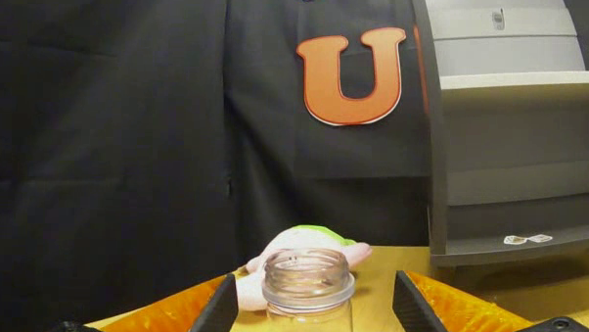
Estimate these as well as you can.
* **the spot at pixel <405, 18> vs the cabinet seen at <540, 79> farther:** spot at pixel <405, 18>
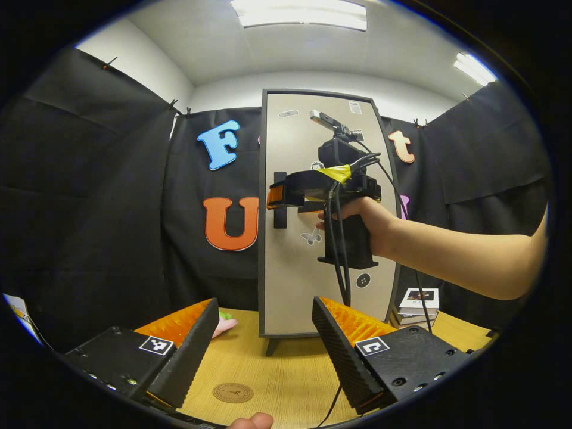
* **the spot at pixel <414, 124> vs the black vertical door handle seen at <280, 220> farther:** spot at pixel <414, 124>
